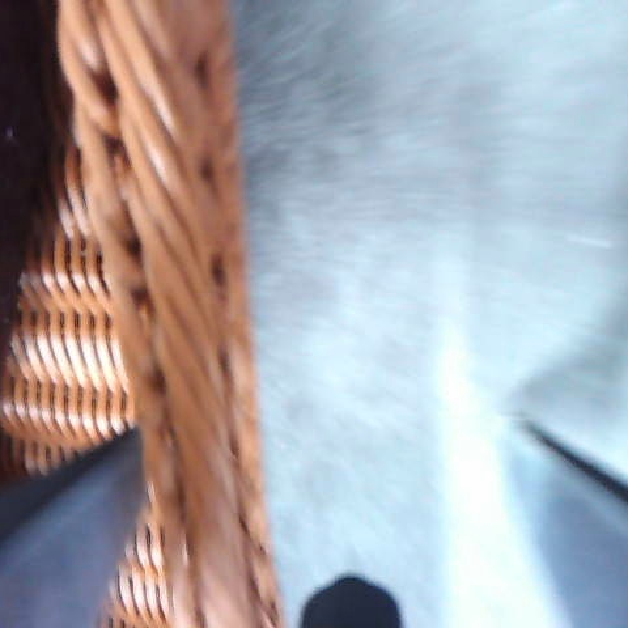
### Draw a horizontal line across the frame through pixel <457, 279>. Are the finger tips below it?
Yes.

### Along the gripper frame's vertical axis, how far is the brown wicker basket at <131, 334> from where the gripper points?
You need 1 inch up.

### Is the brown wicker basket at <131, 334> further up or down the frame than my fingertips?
In the frame, the brown wicker basket at <131, 334> appears further up.

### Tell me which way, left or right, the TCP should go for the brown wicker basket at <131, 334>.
The brown wicker basket at <131, 334>? left.

